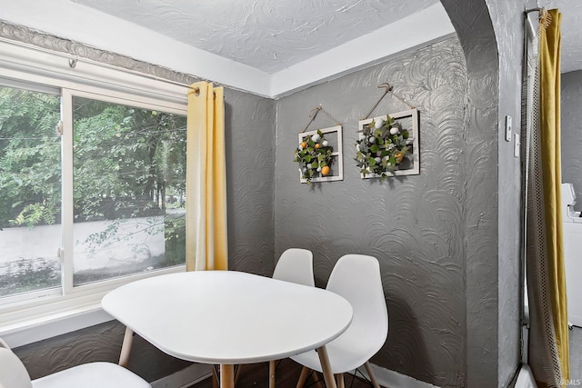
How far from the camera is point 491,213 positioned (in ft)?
4.52

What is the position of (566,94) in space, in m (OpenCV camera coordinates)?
(2.54, -0.91, 2.98)

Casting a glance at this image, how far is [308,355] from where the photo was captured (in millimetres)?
1580

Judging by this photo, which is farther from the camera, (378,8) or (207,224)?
(207,224)

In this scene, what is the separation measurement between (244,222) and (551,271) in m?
1.96

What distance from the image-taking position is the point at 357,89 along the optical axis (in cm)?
224

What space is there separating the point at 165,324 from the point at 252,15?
1700 millimetres

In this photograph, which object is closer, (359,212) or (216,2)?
(216,2)

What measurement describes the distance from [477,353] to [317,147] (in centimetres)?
156

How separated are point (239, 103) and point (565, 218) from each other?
288cm

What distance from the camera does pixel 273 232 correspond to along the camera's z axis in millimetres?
2797

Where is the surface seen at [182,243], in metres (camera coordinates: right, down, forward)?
(-0.80, 0.36, 2.38)

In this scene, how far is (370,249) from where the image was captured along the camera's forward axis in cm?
217

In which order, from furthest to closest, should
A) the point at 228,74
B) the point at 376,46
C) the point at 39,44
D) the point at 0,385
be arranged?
the point at 228,74
the point at 376,46
the point at 39,44
the point at 0,385

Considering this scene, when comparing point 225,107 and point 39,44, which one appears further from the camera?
point 225,107

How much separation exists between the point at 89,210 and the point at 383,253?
6.01 ft

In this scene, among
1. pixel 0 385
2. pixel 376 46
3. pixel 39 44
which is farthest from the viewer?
pixel 376 46

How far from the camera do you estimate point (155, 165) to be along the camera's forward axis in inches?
87.3

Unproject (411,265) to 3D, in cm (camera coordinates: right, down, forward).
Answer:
(74, 44, 198)

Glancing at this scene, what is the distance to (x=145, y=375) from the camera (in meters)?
1.98

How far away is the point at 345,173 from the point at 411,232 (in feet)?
2.04

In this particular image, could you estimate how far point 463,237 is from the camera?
1.76 meters

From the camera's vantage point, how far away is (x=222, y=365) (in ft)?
3.62
